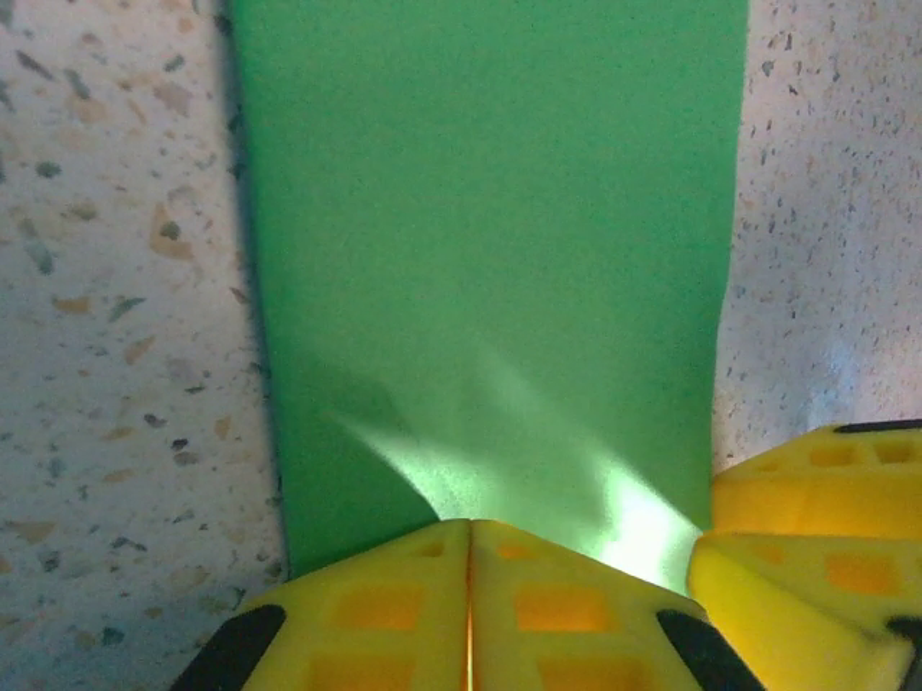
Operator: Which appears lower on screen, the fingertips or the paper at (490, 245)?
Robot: the fingertips
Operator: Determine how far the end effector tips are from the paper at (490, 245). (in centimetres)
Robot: 5.0
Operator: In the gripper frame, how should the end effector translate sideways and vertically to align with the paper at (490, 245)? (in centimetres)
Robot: 0.3 to the right; 4.7 up
